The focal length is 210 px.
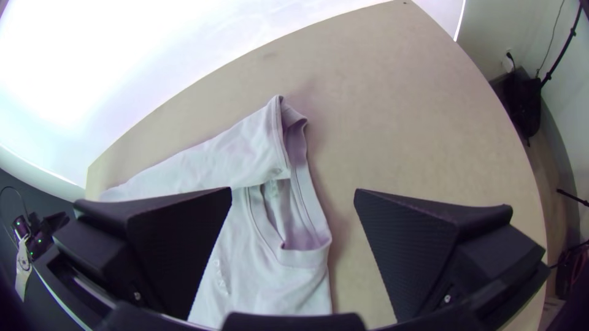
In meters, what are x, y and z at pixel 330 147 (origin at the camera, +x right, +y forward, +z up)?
(0.045, 0.255, -0.009)

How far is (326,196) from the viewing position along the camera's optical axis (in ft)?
0.77

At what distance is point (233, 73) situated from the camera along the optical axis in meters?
0.38

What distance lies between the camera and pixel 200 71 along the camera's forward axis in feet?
1.33

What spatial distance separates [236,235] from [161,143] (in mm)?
268

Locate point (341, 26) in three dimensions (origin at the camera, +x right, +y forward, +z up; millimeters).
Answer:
(86, 330, 202)

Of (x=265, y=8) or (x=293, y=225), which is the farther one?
(x=265, y=8)

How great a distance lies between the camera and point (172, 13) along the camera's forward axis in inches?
11.12

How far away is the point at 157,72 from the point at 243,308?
0.47m

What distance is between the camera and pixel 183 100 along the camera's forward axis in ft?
1.32

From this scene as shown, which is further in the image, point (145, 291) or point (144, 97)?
point (144, 97)

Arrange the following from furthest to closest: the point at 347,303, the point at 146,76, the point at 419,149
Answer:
the point at 146,76, the point at 419,149, the point at 347,303

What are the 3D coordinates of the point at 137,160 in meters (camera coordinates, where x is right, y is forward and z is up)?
(-0.372, 0.400, -0.049)

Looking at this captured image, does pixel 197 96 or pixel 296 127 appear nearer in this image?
pixel 296 127

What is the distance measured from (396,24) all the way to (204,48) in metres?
0.36

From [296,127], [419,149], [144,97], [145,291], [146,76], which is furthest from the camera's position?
[144,97]

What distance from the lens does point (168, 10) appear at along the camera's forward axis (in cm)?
27.4

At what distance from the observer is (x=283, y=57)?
0.34m

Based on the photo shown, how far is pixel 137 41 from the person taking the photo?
0.30 metres

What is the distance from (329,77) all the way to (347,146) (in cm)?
11.0

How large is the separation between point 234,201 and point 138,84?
1.216ft

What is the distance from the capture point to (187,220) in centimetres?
6.7

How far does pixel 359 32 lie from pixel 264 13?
6.91 inches
